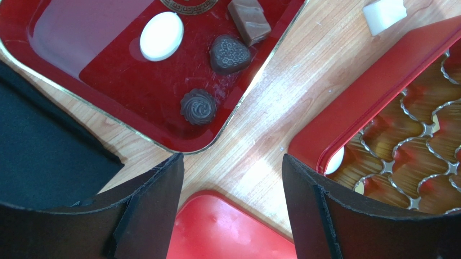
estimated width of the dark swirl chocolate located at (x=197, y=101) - 2.7 centimeters
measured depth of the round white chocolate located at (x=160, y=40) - 17.0 centimeters
